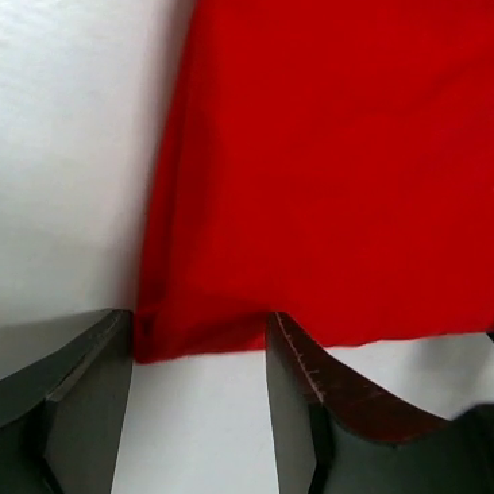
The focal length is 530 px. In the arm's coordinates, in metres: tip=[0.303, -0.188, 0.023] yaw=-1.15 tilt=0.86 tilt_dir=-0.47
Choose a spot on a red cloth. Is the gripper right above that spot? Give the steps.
Red cloth: at (379, 95)
Going straight down, the gripper lands at: (184, 315)
Offset right in the image ≈ 0.083 m
Offset up in the image ≈ 0.056 m
Image right, in the arm's axes = (cos(yaw), sin(yaw)) = (cos(-1.15), sin(-1.15)) = (0.408, -0.913)
Image up, in the arm's axes = (-sin(yaw), cos(yaw)) = (0.913, 0.408)
Move = offset right · image right + offset up · image up = 0.083 · (0.408, -0.913) + 0.056 · (0.913, 0.408) = (0.085, -0.053) m
New position = tip + move = (0.303, -0.188) + (0.085, -0.053) = (0.388, -0.241) m
Length of the move = √(0.085² + (-0.053)²) = 0.100 m
Lined up (within 0.02 m)? 0.100 ≥ 0.02, so no
